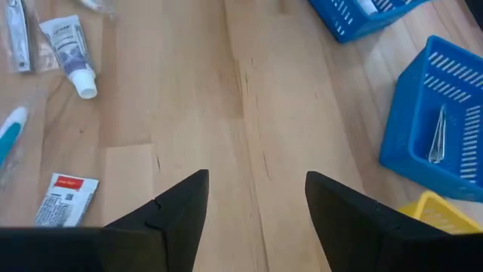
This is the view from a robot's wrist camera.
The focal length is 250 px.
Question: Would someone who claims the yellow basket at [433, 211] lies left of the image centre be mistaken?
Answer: Yes.

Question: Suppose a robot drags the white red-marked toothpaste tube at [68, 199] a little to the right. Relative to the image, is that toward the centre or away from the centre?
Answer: Toward the centre.

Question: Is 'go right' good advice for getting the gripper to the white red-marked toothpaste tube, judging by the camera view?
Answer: No.

